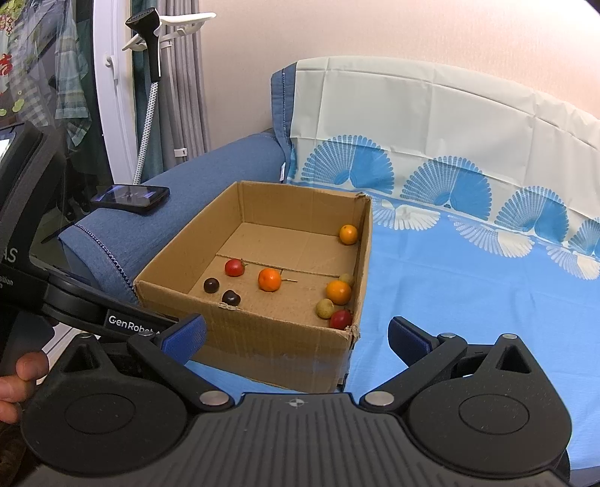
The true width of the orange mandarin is 39 millimeters.
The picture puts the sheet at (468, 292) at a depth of 464 millimeters.
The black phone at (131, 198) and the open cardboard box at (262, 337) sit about 330 millimeters from each other.
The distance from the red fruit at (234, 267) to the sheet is 438 millimeters.
